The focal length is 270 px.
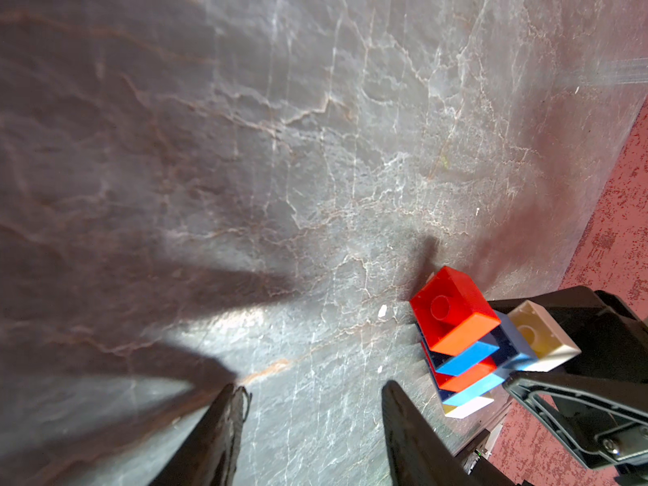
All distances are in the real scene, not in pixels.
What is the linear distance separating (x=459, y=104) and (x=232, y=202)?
0.416 feet

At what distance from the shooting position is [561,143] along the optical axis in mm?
284

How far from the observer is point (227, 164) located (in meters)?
0.07

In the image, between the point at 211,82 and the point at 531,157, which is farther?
the point at 531,157

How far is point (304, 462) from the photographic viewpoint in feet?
0.49

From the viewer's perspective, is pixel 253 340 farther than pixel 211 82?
Yes

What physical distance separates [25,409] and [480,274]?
275 mm

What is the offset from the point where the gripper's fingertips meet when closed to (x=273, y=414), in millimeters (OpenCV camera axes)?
(-18, 20, 24)

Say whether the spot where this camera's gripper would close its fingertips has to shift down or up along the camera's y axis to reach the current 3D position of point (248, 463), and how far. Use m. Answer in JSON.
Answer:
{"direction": "down", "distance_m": 0.040}

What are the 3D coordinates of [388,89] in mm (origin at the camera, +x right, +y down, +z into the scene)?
(24, -55, 106)

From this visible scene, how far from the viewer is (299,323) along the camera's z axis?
11.2 cm

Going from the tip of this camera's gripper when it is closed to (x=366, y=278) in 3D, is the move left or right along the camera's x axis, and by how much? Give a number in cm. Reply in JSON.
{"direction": "right", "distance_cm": 2.5}

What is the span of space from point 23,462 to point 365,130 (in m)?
0.13

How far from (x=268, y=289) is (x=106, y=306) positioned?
0.05 meters

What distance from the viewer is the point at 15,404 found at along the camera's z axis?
0.06m

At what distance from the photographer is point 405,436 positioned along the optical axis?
0.07m

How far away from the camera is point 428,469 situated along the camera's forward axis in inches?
2.44

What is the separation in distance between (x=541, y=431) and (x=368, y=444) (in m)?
0.71

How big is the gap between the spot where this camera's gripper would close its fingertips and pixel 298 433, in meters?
0.06

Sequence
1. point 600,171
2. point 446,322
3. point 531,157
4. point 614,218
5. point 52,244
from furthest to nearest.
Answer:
point 614,218 → point 600,171 → point 531,157 → point 446,322 → point 52,244

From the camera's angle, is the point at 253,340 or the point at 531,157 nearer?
the point at 253,340

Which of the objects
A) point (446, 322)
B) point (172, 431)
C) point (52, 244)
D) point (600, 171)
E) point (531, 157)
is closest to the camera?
point (52, 244)

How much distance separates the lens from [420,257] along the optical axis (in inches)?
6.45

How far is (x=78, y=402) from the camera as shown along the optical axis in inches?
2.64

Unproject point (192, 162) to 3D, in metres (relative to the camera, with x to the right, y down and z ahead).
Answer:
(-0.034, -0.019, 0.068)

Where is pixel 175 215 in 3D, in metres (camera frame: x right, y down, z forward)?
(-0.039, -0.007, 0.069)
